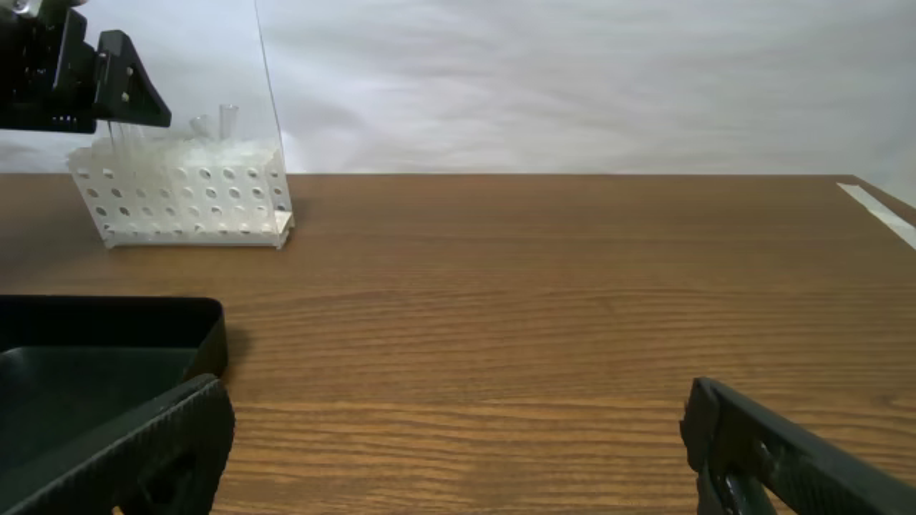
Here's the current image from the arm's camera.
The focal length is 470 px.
lateral gap from the gripper to the tray located at (x=86, y=364) (mm; count right as positive): -267
lateral gap from the gripper to the rack located at (x=181, y=203) (mm; use signs: + is right): -264
the rack located at (x=181, y=203) forward separation from the jaw tips along the approach axis (mm): 333
the tray located at (x=86, y=364) approach-axis distance ahead of gripper (mm): 179
